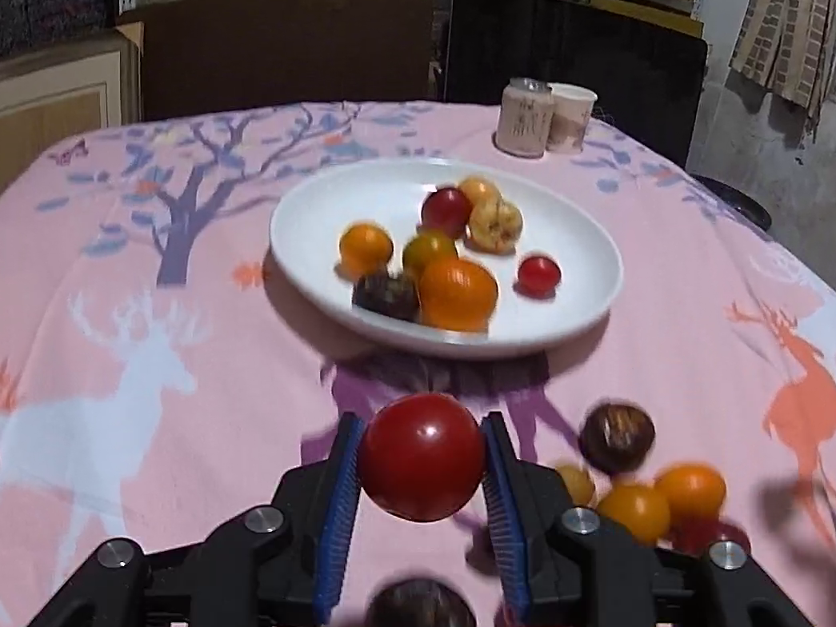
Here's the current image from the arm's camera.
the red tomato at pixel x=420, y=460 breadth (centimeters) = 2.8
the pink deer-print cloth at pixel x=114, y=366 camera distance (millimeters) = 248
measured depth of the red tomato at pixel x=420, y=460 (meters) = 0.101
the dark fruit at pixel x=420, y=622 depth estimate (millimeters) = 153
